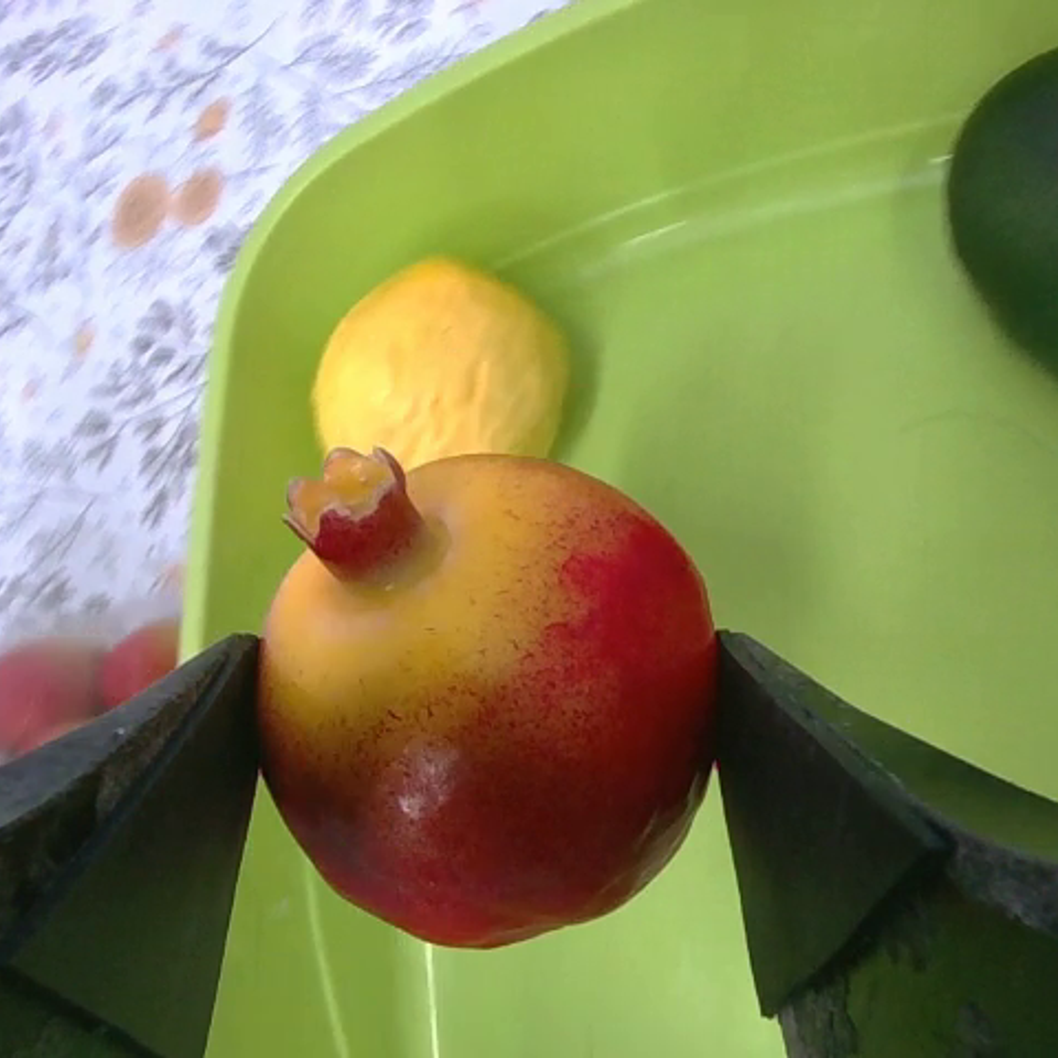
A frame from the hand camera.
Question: If each object's y is its pixel distance from the top edge of the image, which is nearer zero, the yellow lemon or the orange-yellow fruit at pixel (486, 699)?
A. the yellow lemon B. the orange-yellow fruit
Answer: A

Question: After a quarter turn clockwise of the image, which of the orange-yellow fruit at pixel (486, 699) or the yellow lemon lies closer to the right edge?
A. the orange-yellow fruit B. the yellow lemon
Answer: B

